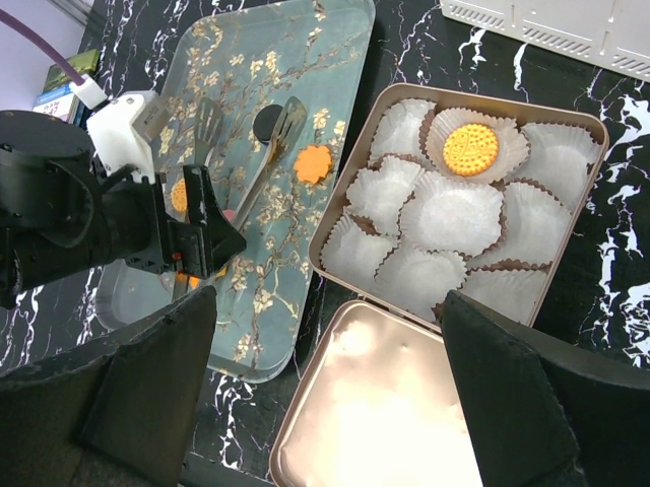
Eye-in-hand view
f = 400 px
How far and in which direction is the lid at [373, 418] from the gripper's fingertips? Give it as x, y, z in millimeters using camera axes x right, y down, z forward. (40, 128, 194)
Measured from the camera, what are the coordinates of the yellow cookie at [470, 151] along x right, y down, z forward? Please use millimeters. (125, -85, 349)
In millimeters, what are the coordinates of the white pleated paper cup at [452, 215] in a camera-aligned frame (x right, y down, z forward) whose origin is the gripper's fingertip point? (106, -47, 187)
